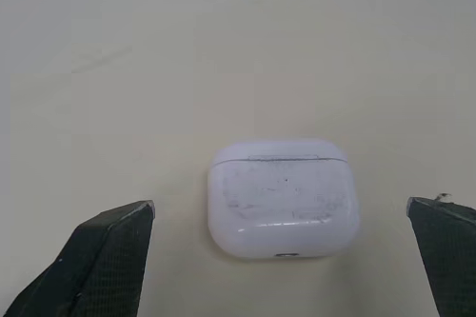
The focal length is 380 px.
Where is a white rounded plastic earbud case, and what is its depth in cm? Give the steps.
Position in the image: (284, 196)
Opposite edges: (208, 201), (356, 197)
Span in the image = sqrt((356 - 208)^2 + (201 - 197)^2) = 148 px
Real span ≈ 4.9 cm
Distance from the camera = focal length * real span / span in the image = 380 * 4.9 / 148 = 12.6 cm
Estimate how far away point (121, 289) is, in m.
0.075
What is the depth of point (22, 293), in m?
0.062
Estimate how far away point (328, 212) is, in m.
0.119
